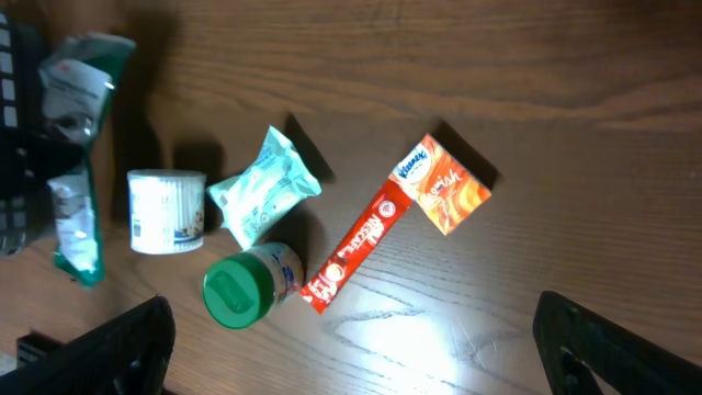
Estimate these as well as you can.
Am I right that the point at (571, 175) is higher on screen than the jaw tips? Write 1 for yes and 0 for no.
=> 1
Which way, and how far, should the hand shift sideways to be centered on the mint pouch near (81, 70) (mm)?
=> left 285 millimetres
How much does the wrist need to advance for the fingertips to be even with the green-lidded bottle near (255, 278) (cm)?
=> around 18.1 centimetres
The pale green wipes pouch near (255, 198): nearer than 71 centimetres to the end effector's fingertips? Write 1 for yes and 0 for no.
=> 1
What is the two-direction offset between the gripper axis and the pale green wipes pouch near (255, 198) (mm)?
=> left 97 millimetres, down 83 millimetres
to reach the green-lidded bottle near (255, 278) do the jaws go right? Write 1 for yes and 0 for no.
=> 0
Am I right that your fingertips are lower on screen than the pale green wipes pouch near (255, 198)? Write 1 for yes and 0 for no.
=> 1
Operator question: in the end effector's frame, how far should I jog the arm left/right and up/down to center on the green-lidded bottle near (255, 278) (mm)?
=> left 82 millimetres, down 123 millimetres
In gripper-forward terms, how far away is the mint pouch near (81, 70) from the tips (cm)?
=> around 32.1 centimetres
